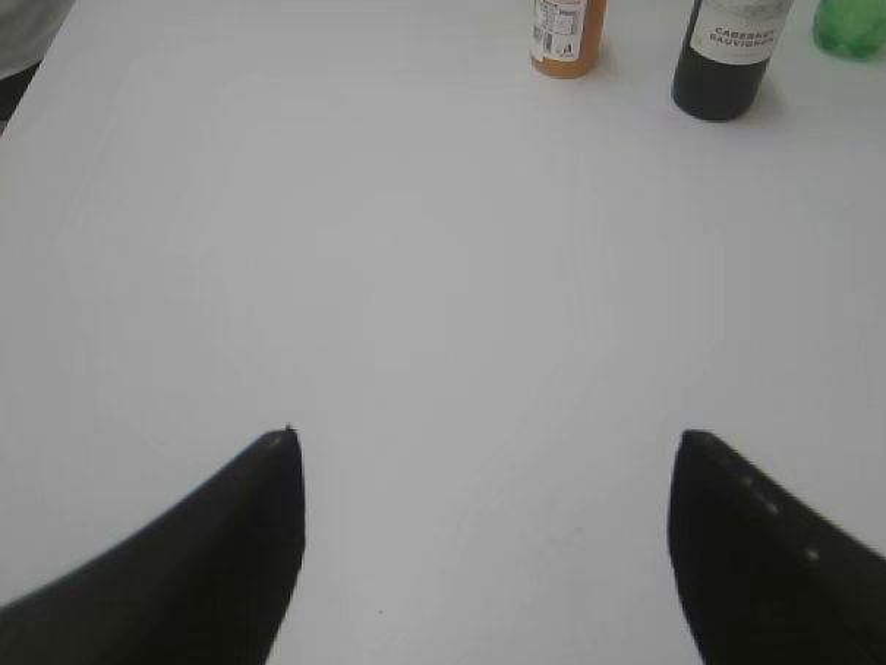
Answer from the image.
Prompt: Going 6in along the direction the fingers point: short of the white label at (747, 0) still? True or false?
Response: True.

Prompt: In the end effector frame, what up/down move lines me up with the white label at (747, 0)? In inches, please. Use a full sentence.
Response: In the end effector frame, the vertical misalignment between the approach axis and the white label at (747, 0) is 3.2in up.

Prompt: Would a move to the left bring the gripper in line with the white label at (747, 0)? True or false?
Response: False.

